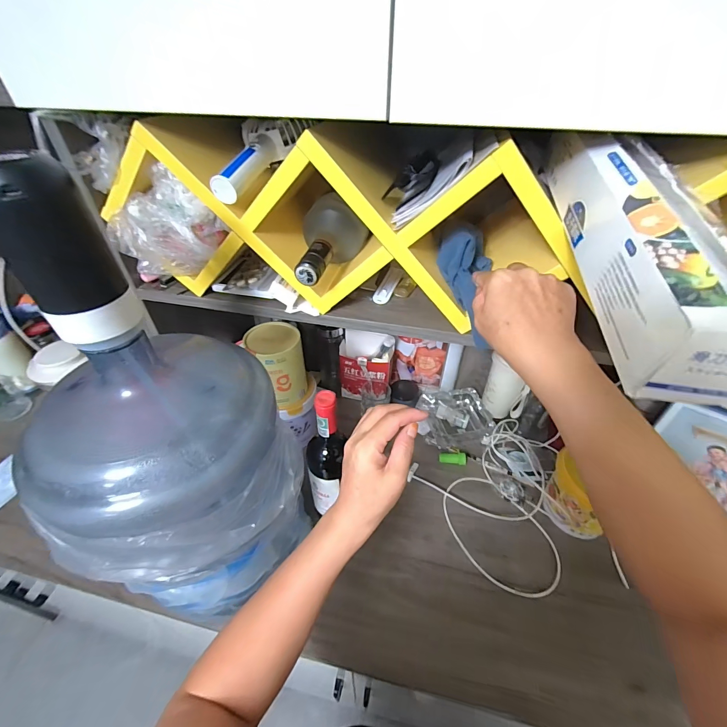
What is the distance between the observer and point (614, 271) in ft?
0.747

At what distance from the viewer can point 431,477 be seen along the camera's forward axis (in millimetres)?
692

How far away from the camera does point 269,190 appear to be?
367mm

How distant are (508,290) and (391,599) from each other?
19.81 inches

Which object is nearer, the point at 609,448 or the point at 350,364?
the point at 609,448

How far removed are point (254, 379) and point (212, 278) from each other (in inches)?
6.65

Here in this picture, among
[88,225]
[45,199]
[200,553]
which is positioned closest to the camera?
[45,199]

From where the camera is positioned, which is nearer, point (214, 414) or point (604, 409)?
point (604, 409)

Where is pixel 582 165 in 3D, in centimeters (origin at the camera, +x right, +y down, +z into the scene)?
(19.3, -17.5, 29.9)

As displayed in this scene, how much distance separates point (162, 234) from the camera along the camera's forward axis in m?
0.419

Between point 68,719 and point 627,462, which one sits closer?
point 627,462

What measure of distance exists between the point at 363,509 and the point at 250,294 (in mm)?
314

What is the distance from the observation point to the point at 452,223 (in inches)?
21.82

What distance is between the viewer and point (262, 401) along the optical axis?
381mm

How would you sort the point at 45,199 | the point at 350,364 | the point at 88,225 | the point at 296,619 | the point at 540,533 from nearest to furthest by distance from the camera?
1. the point at 45,199
2. the point at 88,225
3. the point at 296,619
4. the point at 540,533
5. the point at 350,364

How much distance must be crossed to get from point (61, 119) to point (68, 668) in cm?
161.3

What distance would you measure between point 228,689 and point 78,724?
4.703 feet

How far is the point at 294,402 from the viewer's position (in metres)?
0.663

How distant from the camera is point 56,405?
1.050 feet

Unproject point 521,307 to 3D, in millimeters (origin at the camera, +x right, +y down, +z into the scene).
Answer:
(134, -47, 287)

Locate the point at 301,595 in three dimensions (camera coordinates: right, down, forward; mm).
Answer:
(-56, 209, 306)

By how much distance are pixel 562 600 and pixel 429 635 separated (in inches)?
8.46

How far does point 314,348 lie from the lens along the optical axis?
892 mm
